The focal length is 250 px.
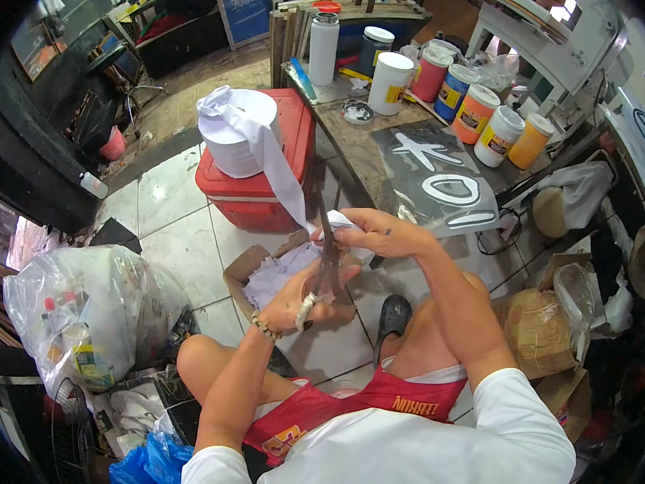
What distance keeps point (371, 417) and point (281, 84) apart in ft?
4.529

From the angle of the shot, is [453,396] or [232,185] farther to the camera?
[232,185]

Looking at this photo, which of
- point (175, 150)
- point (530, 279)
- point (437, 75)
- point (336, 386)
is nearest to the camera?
point (437, 75)

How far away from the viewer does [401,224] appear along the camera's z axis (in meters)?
0.317

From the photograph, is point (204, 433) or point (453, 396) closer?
point (204, 433)

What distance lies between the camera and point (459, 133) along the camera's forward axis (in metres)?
0.590

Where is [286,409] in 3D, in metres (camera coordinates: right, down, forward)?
(-0.077, 0.342, 0.422)

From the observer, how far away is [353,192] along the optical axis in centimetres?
97.0

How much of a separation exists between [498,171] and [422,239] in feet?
1.612

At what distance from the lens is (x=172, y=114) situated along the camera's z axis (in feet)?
4.092

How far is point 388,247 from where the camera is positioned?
316 mm

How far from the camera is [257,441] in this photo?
1.214 ft

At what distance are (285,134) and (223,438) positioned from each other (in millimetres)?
743

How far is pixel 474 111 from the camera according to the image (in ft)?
1.636

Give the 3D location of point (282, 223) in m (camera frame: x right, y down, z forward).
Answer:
(-0.130, -0.061, 0.791)

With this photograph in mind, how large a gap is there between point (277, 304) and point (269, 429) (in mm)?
282

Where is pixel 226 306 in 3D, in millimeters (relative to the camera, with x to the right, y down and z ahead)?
(-351, 235, 834)

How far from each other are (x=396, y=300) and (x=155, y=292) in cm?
79.2

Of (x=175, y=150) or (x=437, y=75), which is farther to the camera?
(x=175, y=150)

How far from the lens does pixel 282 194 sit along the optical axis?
620 millimetres

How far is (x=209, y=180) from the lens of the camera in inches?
24.76

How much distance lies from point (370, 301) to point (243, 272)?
429 mm

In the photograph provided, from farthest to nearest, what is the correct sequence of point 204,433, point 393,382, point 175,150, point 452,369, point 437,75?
point 175,150, point 437,75, point 393,382, point 452,369, point 204,433
